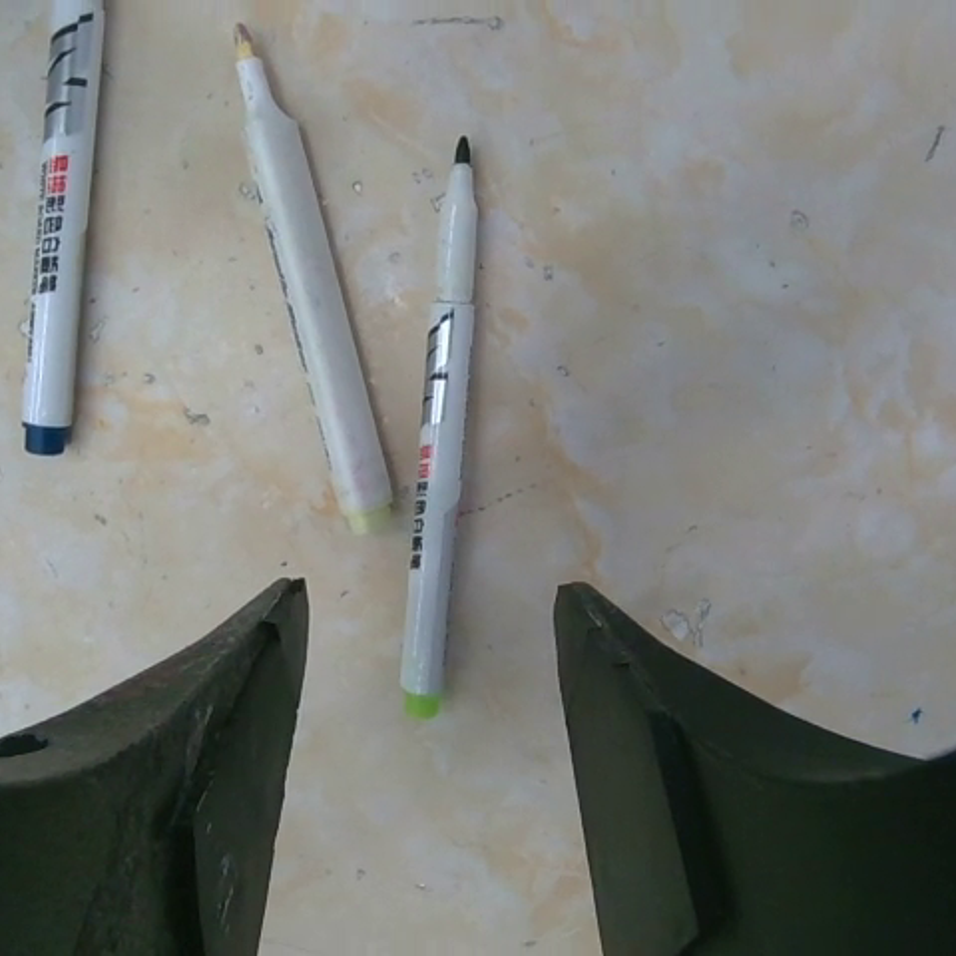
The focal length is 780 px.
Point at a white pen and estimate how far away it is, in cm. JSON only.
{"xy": [439, 488], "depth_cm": 17.9}
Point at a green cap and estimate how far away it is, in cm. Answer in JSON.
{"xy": [421, 706], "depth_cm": 19.1}
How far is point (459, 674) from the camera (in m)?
0.20
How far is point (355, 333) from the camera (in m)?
0.18
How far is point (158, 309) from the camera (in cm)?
18.4
